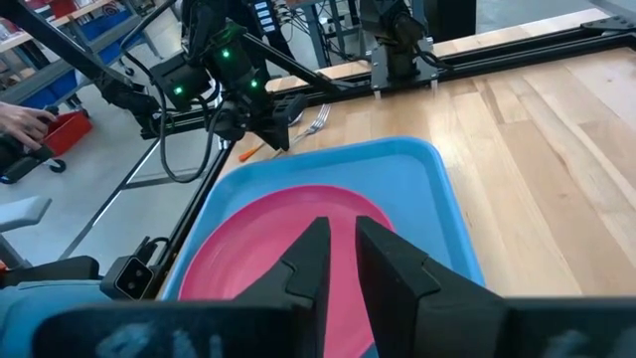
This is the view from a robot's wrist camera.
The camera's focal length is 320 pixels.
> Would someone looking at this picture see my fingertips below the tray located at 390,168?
Yes.
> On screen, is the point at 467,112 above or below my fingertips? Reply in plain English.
The point at 467,112 appears above the fingertips in the photo.
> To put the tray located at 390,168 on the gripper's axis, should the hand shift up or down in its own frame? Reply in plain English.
It's down in the gripper's frame.
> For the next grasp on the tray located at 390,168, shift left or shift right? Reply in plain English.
Should be right.
